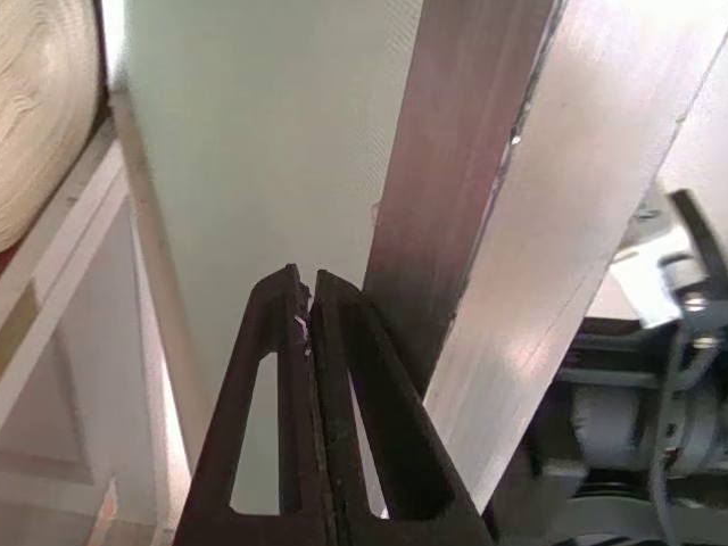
The distance between the lens and the surface at column 586, row 464 is 287 millimeters.
The surface at column 21, row 299 sits 519 millimeters from the camera.
Comparing how far the surface at column 31, row 68 and the surface at column 572, row 536 are from the camera, the farther is the surface at column 31, row 68.
From the viewpoint of this photo, the surface at column 658, row 371 is 297 millimeters away.
The distance between the camera and the surface at column 652, row 544 comes out to 346 millimeters.
The surface at column 42, row 522 sits 623 millimeters from the camera.
